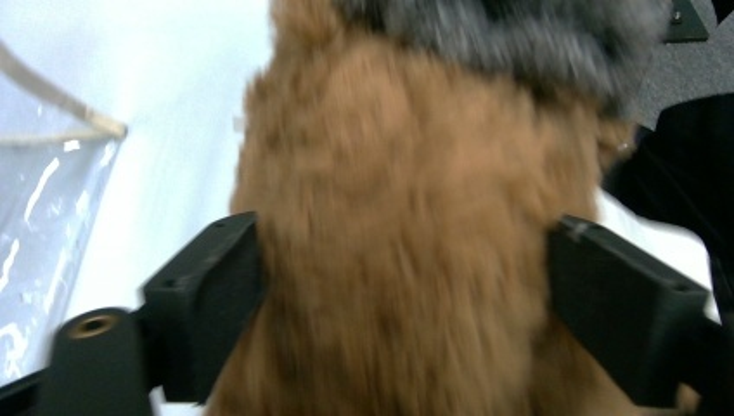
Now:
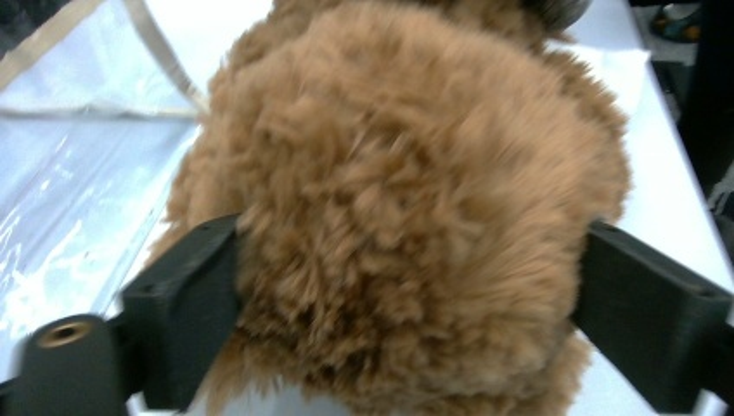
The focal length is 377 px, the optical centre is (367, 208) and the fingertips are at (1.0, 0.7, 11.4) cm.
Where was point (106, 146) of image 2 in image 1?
[14, 178]
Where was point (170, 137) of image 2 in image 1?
[79, 165]
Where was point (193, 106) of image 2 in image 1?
[94, 129]
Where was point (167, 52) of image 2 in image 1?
[48, 89]
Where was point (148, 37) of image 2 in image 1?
[22, 81]
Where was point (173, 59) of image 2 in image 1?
[57, 92]
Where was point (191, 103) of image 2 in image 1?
[91, 126]
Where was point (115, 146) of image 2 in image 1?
[23, 178]
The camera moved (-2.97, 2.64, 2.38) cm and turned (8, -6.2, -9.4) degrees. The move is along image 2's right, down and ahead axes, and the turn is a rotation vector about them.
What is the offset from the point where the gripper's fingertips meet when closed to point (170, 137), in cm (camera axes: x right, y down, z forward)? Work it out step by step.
In image 1: (79, 165)
Lens distortion: small
With the camera's turn undone = (79, 165) rotated by (-8, 6.2, 9.4) degrees = (148, 179)
Parallax in y = 179 − 137 = 42 px
Pixels from centre = 179 − 208 = -29 px
Depth = (focal length × move down − pixels from centre × move ahead) ÷ parallax = (377 × 2.64 − (-29) × 2.38) ÷ 42 = (995.28 − (-69.02)) ÷ 42 = 1064.3 ÷ 42 = 25.3 cm
Right of the camera = (x − centre x) × depth ÷ focal length = (170 − 367) × 25.3 ÷ 377 = -13.2 cm
Down from the camera = (y − centre y) × depth ÷ focal length = (137 − 208) × 25.3 ÷ 377 = -4.8 cm
From the fingertips = (right, down, depth) − fingertips = (-13.2, -4.8, 25.3) − (1.0, 0.7, 11.4) = (-14.2, -5.5, 13.9) cm
Between the fingers? no
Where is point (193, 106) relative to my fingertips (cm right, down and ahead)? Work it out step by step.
In image 1: (94, 129)
Lens distortion: small
With the camera's turn undone = (94, 129) rotated by (-8, 6.2, 9.4) degrees = (168, 150)
Parallax in y = 150 − 106 = 44 px
Pixels from centre = 150 − 208 = -58 px
Depth = (focal length × move down − pixels from centre × move ahead) ÷ parallax = (377 × 2.64 − (-58) × 2.38) ÷ 44 = (995.28 − (-138.04)) ÷ 44 = 1133.32 ÷ 44 = 25.8 cm
Right of the camera = (x − centre x) × depth ÷ focal length = (193 − 367) × 25.8 ÷ 377 = -11.9 cm
Down from the camera = (y − centre y) × depth ÷ focal length = (106 − 208) × 25.8 ÷ 377 = -7.0 cm
From the fingertips = (right, down, depth) − fingertips = (-11.9, -7.0, 25.8) − (1.0, 0.7, 11.4) = (-12.9, -7.7, 14.4) cm
Between the fingers? no
